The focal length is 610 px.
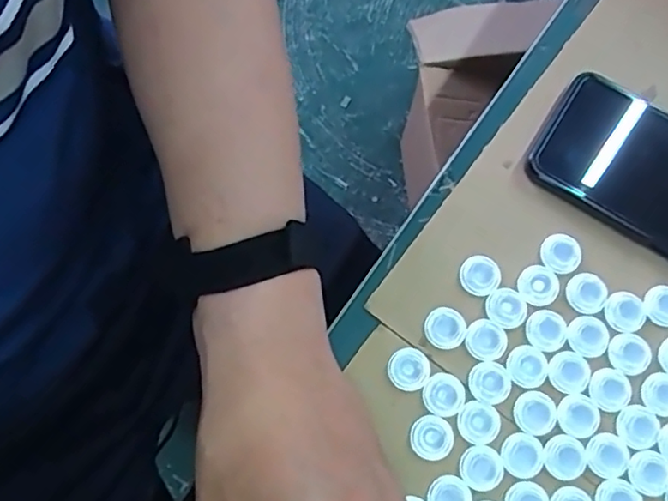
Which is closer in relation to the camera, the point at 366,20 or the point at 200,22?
the point at 200,22

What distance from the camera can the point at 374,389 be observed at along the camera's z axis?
1.103 ft

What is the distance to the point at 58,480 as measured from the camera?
18.03 inches

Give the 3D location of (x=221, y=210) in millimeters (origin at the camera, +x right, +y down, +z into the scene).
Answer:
(-53, -19, 284)

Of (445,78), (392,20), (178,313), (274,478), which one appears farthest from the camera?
(392,20)

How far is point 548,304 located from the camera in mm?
341

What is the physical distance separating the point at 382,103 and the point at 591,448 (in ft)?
2.997

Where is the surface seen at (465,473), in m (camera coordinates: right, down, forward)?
(0.070, 0.119, 0.322)

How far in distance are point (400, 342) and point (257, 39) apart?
17.8 cm

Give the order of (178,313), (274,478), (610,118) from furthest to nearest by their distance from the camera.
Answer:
1. (178,313)
2. (610,118)
3. (274,478)

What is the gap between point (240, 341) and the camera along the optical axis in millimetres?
281

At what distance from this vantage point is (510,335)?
1.109ft

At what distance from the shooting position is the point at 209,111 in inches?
11.14

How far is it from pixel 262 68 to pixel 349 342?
0.156 metres

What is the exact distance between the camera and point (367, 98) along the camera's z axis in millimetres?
1158

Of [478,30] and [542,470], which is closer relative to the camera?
[542,470]

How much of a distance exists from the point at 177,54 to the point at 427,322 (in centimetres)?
19.1

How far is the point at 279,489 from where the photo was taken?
0.851ft

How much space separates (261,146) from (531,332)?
0.589ft

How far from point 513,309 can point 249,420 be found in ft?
0.526

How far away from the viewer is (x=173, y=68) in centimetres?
28.5

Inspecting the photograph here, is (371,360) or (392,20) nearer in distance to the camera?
(371,360)

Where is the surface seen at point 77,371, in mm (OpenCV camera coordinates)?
(-198, 93, 468)
